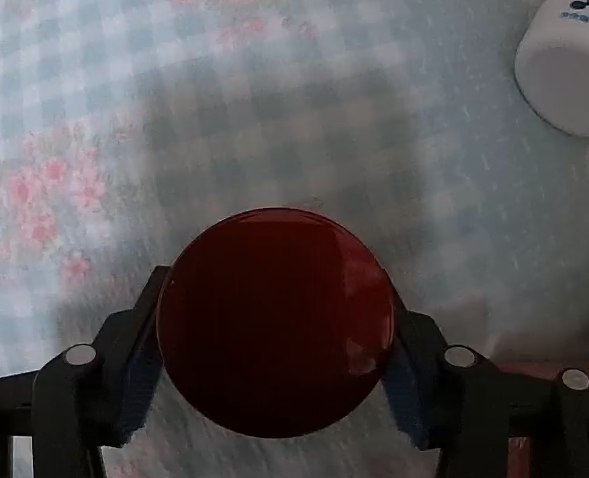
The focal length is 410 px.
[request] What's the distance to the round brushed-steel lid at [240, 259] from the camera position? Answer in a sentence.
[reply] The camera can't see the round brushed-steel lid from here.
[request] How far apart are point [87, 70] and point [414, 151] in real space, point to point? Tell me briefly.
[reply] Straight-line distance, point [87, 70] to point [414, 151]: 4.6 inches.
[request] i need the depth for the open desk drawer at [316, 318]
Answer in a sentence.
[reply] I can't find the open desk drawer in this picture.
[request] Can the camera see the dark red lid right now?
[reply] yes
